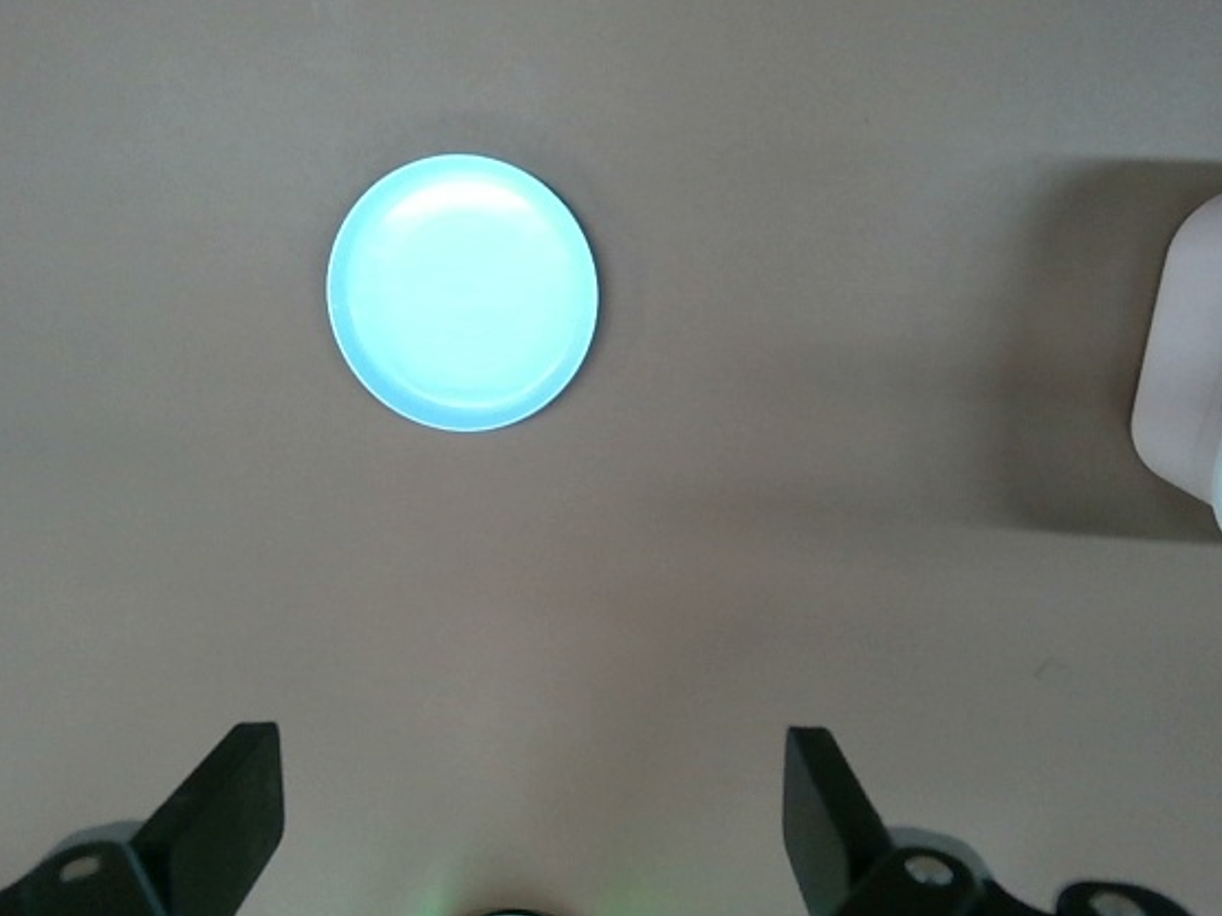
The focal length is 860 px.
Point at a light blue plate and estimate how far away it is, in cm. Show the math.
Position in the image: (463, 278)
Edges: (364, 194), (560, 391)
Size in the image = sqrt((560 - 364)**2 + (391 - 194)**2) = 278 px
True size ~ 18.5 cm
Distance from the camera = focal length * true size / size in the image = 860 * 18.5 / 278 = 57.2 cm
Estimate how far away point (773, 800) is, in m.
0.679
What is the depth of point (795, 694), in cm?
65.5
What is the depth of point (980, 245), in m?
0.567
